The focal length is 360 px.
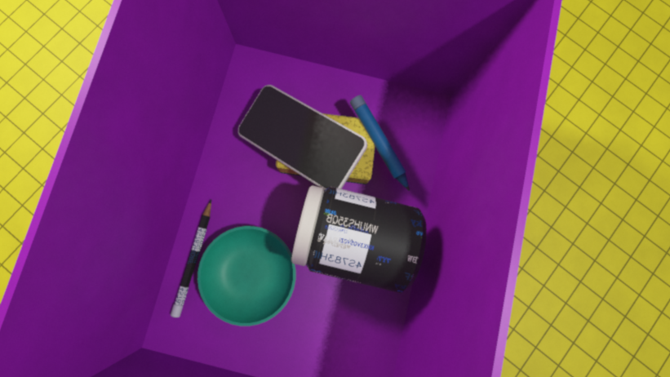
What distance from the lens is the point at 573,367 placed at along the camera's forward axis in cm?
43.2

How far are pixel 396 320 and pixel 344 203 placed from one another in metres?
0.179

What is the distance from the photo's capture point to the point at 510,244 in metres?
0.234

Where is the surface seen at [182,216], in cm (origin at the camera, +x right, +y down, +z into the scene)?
(-18.6, 3.4, 43.8)

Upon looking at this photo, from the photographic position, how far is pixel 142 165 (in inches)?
12.67

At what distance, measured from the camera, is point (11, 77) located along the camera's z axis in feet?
1.511

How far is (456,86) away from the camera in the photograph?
0.448 m

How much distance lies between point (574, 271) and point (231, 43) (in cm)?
51.2

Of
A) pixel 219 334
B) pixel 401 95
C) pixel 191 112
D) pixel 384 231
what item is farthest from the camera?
pixel 401 95

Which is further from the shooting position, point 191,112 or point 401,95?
point 401,95

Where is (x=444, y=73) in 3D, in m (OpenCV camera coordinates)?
(0.127, -0.134, 0.426)

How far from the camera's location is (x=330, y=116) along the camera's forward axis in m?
0.429

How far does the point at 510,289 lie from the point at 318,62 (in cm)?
35.8

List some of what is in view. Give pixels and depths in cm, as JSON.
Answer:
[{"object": "jar", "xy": [361, 238], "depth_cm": 32.8}, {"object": "bowl", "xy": [246, 276], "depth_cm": 42.7}, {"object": "phone", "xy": [302, 138], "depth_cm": 40.9}, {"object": "pencil", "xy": [191, 262], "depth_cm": 42.1}]

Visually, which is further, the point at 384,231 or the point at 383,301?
the point at 383,301

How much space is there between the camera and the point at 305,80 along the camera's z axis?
0.472m

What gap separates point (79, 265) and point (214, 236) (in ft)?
0.570

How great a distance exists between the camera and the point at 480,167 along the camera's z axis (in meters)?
0.317
